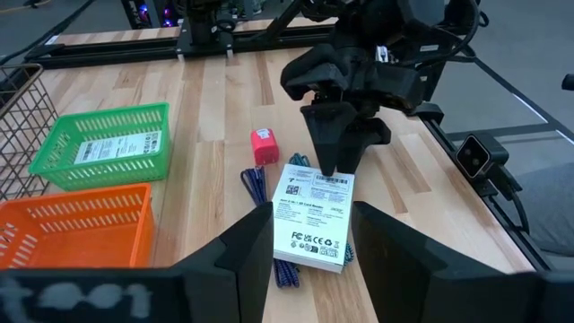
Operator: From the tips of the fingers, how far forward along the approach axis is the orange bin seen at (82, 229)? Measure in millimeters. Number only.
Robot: 191
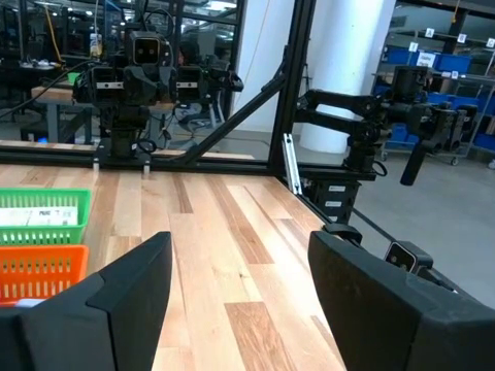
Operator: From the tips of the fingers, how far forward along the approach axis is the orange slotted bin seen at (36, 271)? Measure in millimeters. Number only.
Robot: 178
